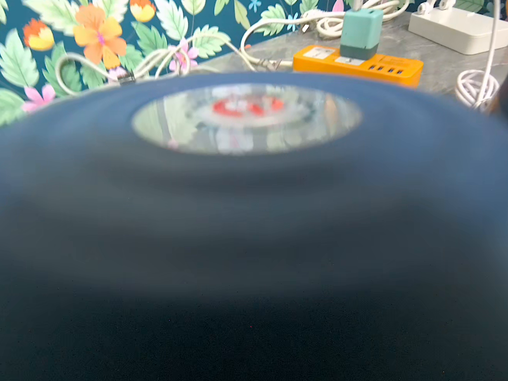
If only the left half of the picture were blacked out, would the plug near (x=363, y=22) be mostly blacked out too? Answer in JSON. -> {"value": "no"}
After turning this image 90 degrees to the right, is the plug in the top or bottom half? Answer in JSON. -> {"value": "bottom"}
